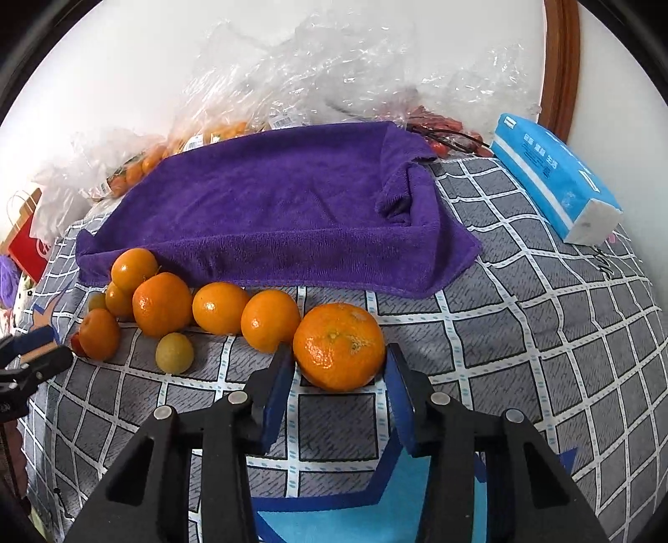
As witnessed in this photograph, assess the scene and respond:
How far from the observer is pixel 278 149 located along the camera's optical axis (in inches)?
10.93

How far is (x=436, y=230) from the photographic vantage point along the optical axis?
0.438 feet

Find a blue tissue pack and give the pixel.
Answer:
[551, 176]

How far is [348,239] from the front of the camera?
13.7cm

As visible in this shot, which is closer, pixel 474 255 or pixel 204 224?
pixel 474 255

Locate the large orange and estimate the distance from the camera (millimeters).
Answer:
(339,344), 101 millimeters

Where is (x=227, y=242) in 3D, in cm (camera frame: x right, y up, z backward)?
(-6.7, 2.5, -14.3)

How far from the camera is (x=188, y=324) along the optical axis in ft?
0.465

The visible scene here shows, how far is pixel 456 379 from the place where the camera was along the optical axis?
0.364 ft

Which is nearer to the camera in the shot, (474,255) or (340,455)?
(340,455)

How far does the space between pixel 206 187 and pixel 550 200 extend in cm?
36.3

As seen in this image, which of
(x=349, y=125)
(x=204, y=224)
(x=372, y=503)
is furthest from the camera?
(x=349, y=125)

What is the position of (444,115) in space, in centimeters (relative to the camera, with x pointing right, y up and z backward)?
(15.5, 25.0, -29.8)

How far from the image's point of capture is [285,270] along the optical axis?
151 mm

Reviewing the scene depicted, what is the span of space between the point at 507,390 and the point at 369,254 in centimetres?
10.5

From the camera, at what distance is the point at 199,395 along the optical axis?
4.69 inches

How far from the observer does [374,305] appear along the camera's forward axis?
144 mm

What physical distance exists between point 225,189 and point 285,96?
15.2 centimetres
